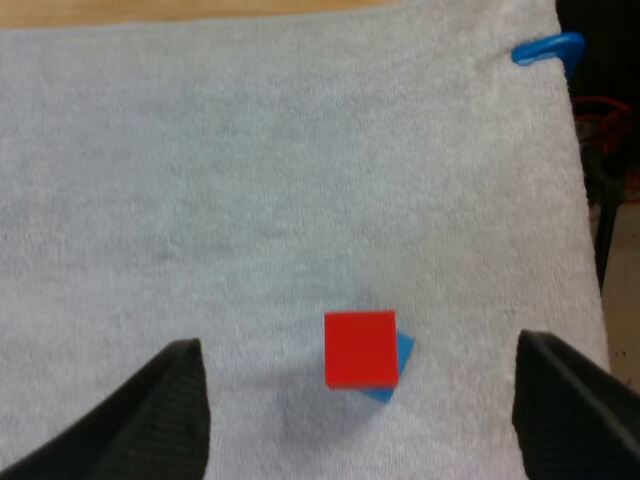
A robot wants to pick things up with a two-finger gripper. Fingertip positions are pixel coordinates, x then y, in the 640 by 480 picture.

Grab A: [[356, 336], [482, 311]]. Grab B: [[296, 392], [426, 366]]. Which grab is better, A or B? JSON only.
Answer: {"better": "B", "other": "finger_hits_object"}

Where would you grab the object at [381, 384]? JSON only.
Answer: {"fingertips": [[307, 357], [411, 356]]}

